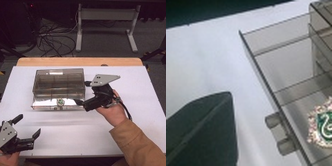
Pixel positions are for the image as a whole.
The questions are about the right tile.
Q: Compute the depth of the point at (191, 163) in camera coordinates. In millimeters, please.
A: 75 millimeters from the camera.
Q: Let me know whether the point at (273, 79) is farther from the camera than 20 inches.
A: no
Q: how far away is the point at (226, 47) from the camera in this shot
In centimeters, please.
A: 45.0 centimeters or so.
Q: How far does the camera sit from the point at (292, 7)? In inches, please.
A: Roughly 19.9 inches from the viewpoint.
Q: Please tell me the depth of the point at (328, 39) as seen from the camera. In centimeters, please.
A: Maybe 30.3 centimeters.
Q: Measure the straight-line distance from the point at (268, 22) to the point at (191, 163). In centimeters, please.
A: Somewhere around 42.2 centimeters.
